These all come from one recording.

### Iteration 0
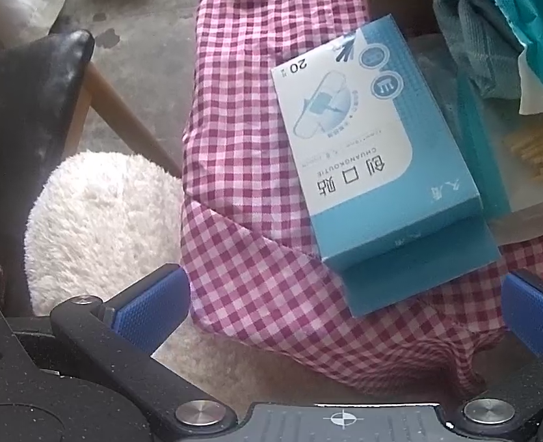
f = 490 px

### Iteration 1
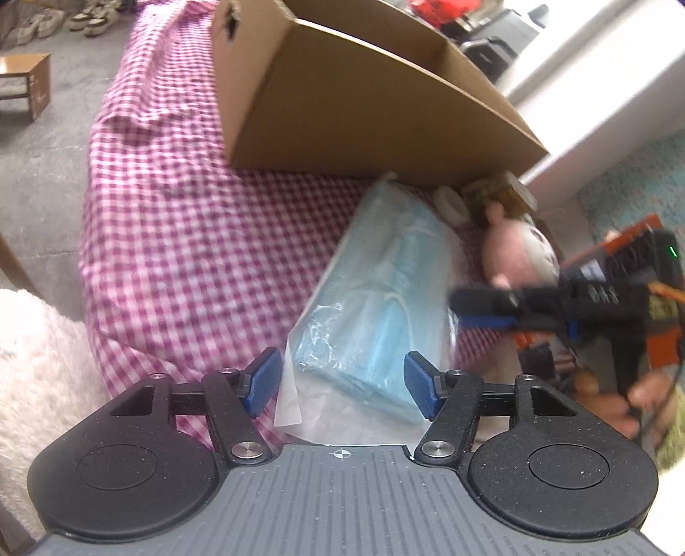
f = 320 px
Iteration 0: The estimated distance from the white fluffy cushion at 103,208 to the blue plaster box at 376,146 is 16.8 cm.
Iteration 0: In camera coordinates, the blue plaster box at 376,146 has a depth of 19.5 cm.
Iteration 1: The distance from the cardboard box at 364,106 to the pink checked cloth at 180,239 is 13.7 cm.
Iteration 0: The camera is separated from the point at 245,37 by 26.8 cm.
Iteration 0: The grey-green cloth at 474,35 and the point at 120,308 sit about 17.0 cm from each other.
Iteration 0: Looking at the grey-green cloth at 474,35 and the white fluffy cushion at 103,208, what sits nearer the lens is the grey-green cloth.
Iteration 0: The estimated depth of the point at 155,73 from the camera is 90.5 cm.
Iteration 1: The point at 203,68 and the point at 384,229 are 22.9 cm apart.
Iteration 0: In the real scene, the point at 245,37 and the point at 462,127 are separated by 13.6 cm, point to point.
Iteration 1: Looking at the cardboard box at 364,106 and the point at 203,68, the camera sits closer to the cardboard box at 364,106.
